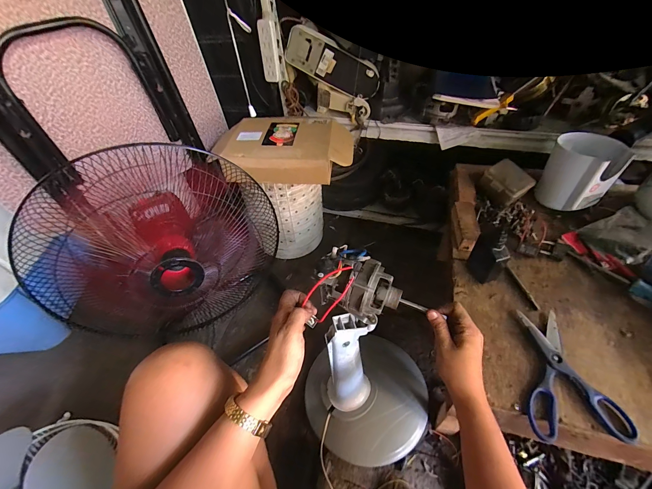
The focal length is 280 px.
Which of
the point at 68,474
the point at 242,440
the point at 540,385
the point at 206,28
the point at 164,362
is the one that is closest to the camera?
the point at 242,440

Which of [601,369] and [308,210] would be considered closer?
[601,369]

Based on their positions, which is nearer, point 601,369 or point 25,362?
point 601,369

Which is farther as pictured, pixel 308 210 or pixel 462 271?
pixel 308 210

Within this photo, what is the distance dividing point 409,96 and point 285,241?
1.882ft

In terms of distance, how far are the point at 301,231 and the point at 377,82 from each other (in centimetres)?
48.4

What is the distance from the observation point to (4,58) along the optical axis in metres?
0.541

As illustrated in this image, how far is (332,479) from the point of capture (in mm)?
605

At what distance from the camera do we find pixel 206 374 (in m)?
0.344

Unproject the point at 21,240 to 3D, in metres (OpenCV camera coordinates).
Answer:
(-0.489, -0.007, 0.456)

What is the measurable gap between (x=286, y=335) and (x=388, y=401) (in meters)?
0.471

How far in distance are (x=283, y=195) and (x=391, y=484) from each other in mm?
727

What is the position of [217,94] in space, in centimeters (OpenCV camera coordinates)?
(-33.9, -46.7, 88.6)

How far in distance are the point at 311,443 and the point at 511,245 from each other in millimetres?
614

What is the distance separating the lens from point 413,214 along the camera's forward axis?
106.3 centimetres

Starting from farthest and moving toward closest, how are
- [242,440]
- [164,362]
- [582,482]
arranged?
1. [582,482]
2. [164,362]
3. [242,440]

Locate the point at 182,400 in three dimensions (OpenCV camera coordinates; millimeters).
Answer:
(-164, 178, 325)

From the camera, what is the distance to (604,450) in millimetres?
417

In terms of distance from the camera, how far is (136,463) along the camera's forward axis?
0.965 ft

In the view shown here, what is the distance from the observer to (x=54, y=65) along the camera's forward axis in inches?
23.56

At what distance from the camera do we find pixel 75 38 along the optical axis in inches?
23.88

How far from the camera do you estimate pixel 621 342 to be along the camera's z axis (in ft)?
1.505

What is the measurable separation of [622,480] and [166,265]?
0.937 meters
